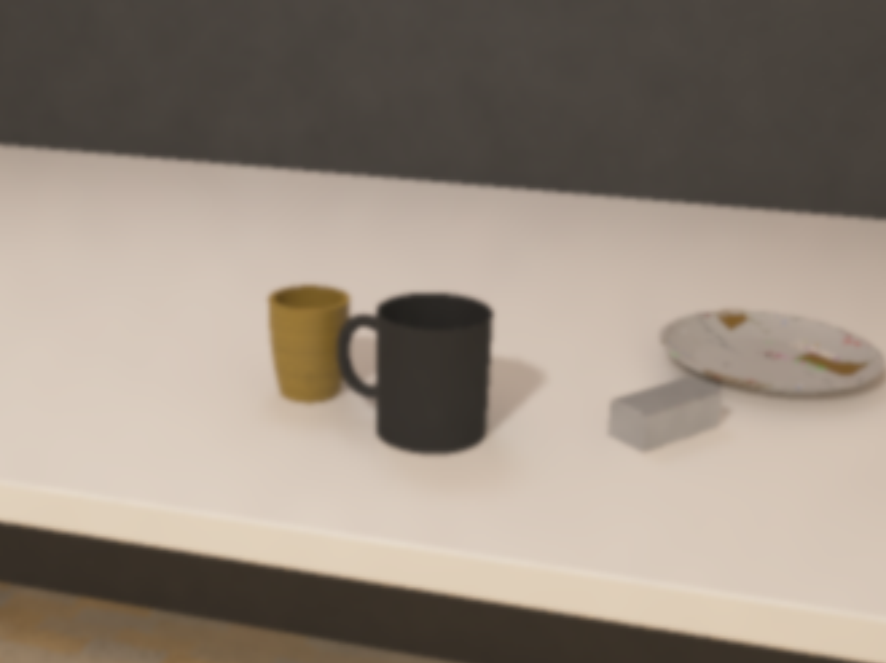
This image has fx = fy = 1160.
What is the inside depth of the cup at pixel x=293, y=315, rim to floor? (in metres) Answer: 0.070
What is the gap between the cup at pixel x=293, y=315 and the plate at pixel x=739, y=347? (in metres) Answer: 0.258
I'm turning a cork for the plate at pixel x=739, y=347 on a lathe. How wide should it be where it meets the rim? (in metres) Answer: 0.169
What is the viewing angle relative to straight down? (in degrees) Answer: 70
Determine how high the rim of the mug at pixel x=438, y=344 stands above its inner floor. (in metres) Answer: 0.087
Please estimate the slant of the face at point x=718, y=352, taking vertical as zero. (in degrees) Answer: 88
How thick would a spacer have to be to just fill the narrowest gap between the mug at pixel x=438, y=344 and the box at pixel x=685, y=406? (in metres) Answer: 0.085
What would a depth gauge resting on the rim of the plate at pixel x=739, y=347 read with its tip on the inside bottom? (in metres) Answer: 0.014
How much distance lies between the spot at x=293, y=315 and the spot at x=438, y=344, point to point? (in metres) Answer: 0.126
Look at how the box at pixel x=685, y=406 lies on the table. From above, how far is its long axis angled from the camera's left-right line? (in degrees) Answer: 37
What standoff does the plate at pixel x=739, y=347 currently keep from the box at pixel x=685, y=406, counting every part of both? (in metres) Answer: 0.043
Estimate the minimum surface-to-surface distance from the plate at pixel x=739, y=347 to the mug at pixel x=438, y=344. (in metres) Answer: 0.182
